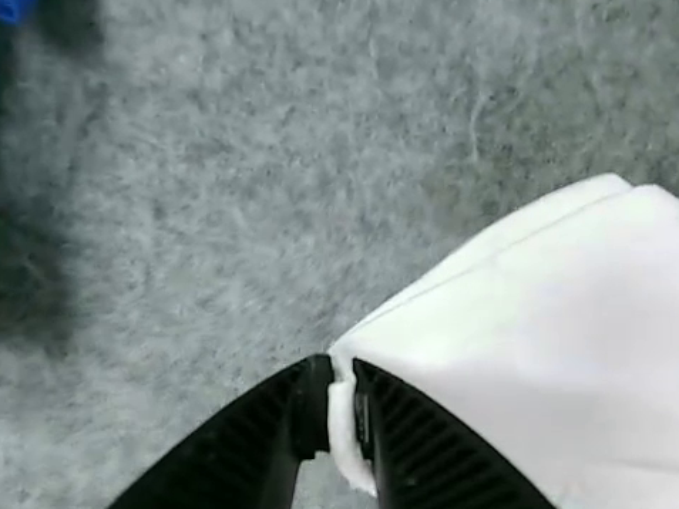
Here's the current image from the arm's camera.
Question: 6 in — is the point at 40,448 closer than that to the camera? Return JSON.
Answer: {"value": false}

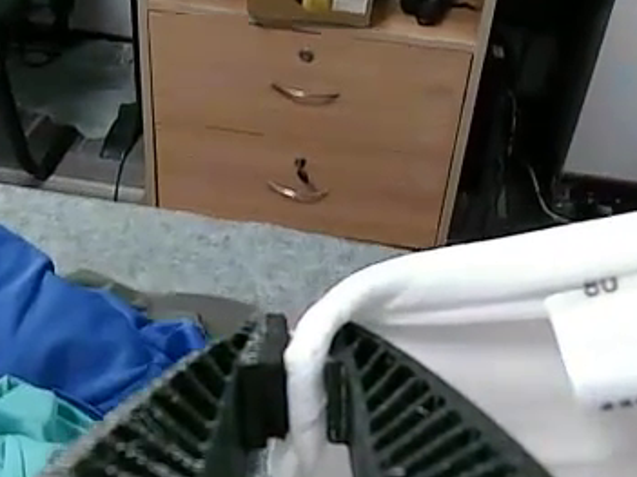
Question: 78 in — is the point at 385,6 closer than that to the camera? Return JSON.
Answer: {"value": true}

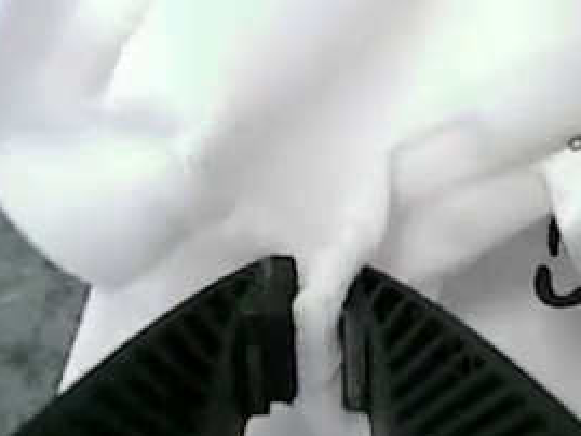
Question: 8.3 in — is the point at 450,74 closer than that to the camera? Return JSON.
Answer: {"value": true}

